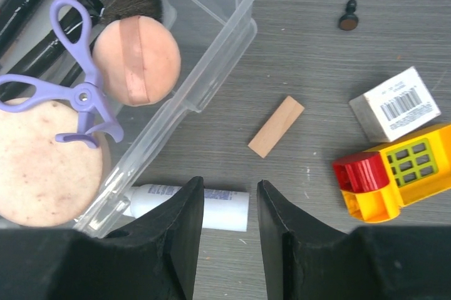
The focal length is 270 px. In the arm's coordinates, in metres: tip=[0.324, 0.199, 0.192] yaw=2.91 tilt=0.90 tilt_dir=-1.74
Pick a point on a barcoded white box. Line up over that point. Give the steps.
Barcoded white box: at (395, 107)
Where the gripper would land: (244, 171)
Offset right in the picture ≈ 0.155 m
Offset up in the picture ≈ 0.067 m
Picture right, in the arm's axes = (cos(yaw), sin(yaw)) = (cos(2.91), sin(2.91)) = (-0.973, 0.230)
Picture up, in the arm's axes = (-sin(yaw), cos(yaw)) = (-0.230, -0.973)
Move = offset right * picture right + offset up * picture up = 0.155 * (-0.973, 0.230) + 0.067 * (-0.230, -0.973) = (-0.166, -0.030) m
Goal = tip + move = (0.324, 0.199) + (-0.166, -0.030) = (0.158, 0.169) m
Length of the move = sqrt((-0.166)^2 + (-0.030)^2) = 0.169 m
Lined up before the move (within 0.02 m)? 0.169 >= 0.02, so no
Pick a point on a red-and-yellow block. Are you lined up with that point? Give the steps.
Red-and-yellow block: at (410, 178)
Where the gripper would land: (244, 171)
Offset right in the picture ≈ 0.196 m
Offset up in the picture ≈ -0.007 m
Picture right, in the arm's axes = (cos(yaw), sin(yaw)) = (cos(2.91), sin(2.91)) = (-0.973, 0.230)
Picture up, in the arm's axes = (-sin(yaw), cos(yaw)) = (-0.230, -0.973)
Move = offset right * picture right + offset up * picture up = 0.196 * (-0.973, 0.230) + (-0.007) * (-0.230, -0.973) = (-0.189, 0.052) m
Goal = tip + move = (0.324, 0.199) + (-0.189, 0.052) = (0.135, 0.251) m
Length of the move = sqrt((-0.189)^2 + 0.052^2) = 0.196 m
Lined up (within 0.02 m)? 0.196 >= 0.02, so no
